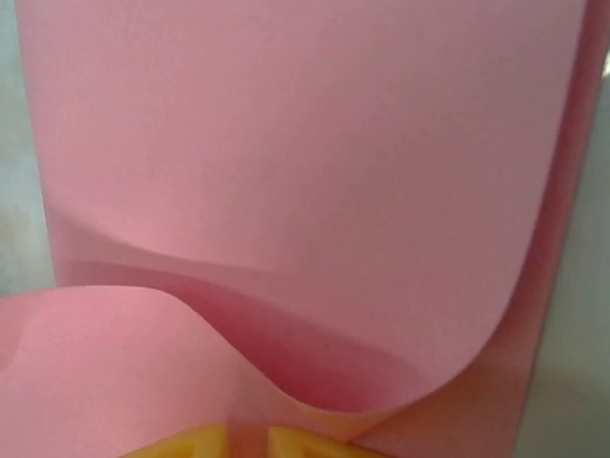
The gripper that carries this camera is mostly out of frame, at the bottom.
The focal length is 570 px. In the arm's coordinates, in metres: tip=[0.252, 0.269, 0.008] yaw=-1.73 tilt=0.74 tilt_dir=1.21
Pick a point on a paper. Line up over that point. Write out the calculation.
Paper: at (307, 101)
Going straight down, the gripper lands at: (254, 450)
Error right in the picture ≈ 0.009 m
Error up in the picture ≈ 0.057 m
Picture right, in the arm's axes = (cos(yaw), sin(yaw)) = (cos(-1.73), sin(-1.73)) = (-0.159, -0.987)
Picture up, in the arm's axes = (-sin(yaw), cos(yaw)) = (0.987, -0.159)
Move = error right × picture right + error up × picture up = 0.009 × (-0.159, -0.987) + 0.057 × (0.987, -0.159) = (0.055, -0.018) m
Goal = tip + move = (0.252, 0.269) + (0.055, -0.018) = (0.307, 0.251) m
Distance to move = √(0.055² + (-0.018)²) = 0.058 m
Already lined up (within 0.02 m)? 0.058 ≥ 0.02, so no
